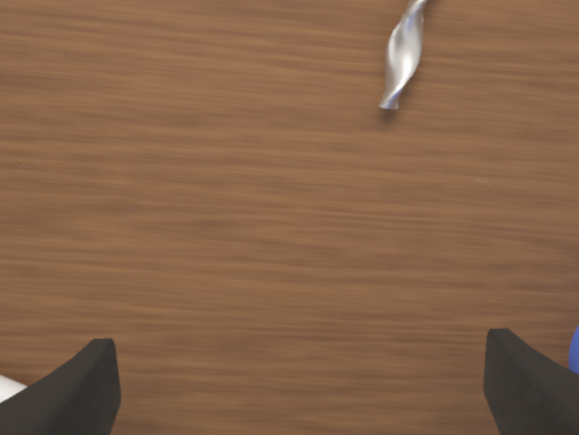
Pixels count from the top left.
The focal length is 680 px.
how far is the point at x=457, y=360 from the point at x=116, y=292 in real life
(in mm) Digits only. Answer: 105
the depth at the point at x=267, y=241, in mm? Digits only. Answer: 194
Camera-to-point at x=259, y=198 range, in mm? Digits only. Answer: 190
Give me the range from the camera to the point at x=116, y=292. (in mm) Digits only. Answer: 197
What's the distance from my viewpoint to the point at x=457, y=360, in mm? Digits only. Answer: 210
Would you say the point at x=232, y=57 sits under 360 mm away from the camera? Answer yes or no. Answer: yes
Next, the distance between the point at x=232, y=57 and the point at x=489, y=206. (in mm) Digits only. Answer: 83
